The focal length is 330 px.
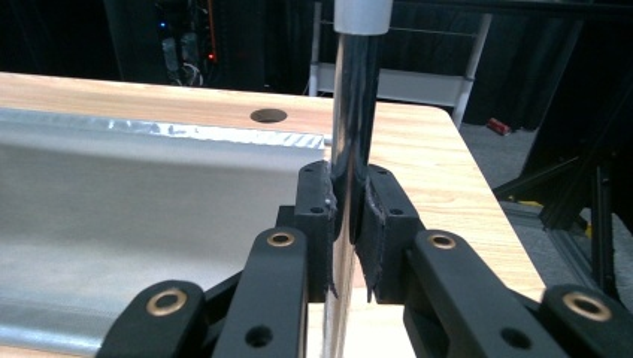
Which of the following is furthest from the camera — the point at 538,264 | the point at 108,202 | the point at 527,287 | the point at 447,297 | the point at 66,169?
the point at 538,264

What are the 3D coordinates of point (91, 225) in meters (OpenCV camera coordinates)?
(-0.174, 0.037, 0.250)

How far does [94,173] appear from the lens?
30.8cm

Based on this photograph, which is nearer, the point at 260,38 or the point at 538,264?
the point at 538,264

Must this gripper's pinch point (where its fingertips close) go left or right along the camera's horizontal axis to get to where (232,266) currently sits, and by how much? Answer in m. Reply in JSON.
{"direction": "left", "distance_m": 0.066}

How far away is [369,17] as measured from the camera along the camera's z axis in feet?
0.224

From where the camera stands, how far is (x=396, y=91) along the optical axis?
1671 millimetres

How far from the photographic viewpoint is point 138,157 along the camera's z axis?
0.337 metres

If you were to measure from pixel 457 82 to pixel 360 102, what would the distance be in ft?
5.376

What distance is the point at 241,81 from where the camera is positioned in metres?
1.781

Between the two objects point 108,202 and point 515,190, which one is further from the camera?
point 515,190

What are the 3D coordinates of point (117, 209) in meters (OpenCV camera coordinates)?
(-0.164, 0.025, 0.266)

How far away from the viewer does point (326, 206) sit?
0.080 metres

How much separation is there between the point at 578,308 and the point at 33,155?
0.436 meters

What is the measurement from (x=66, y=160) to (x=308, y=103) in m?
0.301

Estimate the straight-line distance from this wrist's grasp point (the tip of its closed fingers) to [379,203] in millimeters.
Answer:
30

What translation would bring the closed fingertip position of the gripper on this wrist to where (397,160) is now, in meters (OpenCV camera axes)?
(0.080, -0.027, 0.238)

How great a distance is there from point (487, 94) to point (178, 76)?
1697 mm

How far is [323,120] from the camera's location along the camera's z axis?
16.98 inches

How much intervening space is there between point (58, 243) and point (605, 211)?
1359mm

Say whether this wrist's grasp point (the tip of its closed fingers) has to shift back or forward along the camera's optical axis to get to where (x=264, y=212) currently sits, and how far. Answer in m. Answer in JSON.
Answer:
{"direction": "forward", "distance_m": 0.158}

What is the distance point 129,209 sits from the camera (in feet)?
0.875

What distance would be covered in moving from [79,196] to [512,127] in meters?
2.154

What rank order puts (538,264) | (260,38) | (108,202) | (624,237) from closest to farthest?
(108,202) → (538,264) → (624,237) → (260,38)

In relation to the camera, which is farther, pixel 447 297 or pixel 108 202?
pixel 108 202

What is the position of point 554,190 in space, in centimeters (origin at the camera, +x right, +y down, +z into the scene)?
(87.9, 4.2, 118.6)

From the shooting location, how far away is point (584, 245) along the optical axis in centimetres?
114.5
